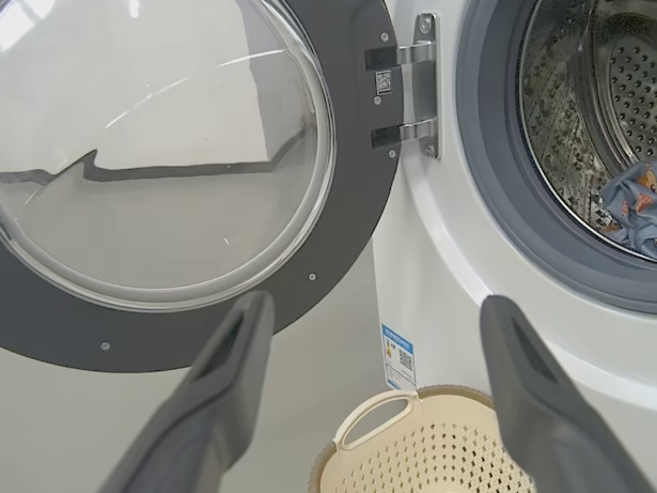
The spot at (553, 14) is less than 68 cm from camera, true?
Yes

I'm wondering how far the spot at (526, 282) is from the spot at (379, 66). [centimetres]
24.4 cm

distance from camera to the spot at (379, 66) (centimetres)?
46.9 cm

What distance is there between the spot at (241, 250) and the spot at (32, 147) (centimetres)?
18.3 cm

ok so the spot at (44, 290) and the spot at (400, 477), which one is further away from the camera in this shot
The spot at (400, 477)

